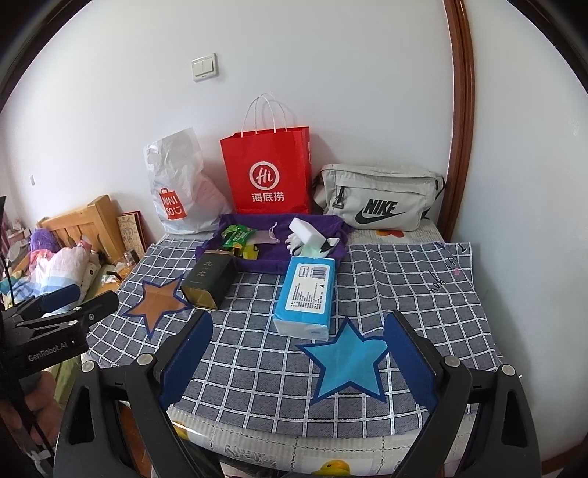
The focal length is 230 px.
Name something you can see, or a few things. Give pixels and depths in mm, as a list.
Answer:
- blue star (345, 363): 325 mm

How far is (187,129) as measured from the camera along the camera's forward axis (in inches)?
19.41

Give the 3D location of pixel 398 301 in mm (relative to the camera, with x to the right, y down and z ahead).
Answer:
(197, 101, 411)

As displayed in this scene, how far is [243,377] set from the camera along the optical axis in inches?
12.58

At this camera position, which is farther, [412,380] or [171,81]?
[171,81]

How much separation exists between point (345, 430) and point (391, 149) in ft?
2.372

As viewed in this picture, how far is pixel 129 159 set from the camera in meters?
0.695

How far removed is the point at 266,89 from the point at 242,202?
359 mm

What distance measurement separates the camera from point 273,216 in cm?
65.5

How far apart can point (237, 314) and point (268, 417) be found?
212mm

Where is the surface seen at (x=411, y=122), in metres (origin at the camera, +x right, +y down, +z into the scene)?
(0.349, -0.395, 0.558)

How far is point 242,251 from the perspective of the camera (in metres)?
0.529

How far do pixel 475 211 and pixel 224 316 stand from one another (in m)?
0.747

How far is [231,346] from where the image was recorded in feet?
1.200

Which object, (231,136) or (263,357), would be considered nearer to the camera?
(263,357)

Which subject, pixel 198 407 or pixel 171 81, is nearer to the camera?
pixel 198 407

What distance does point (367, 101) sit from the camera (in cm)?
54.2

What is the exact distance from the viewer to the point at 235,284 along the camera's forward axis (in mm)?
491
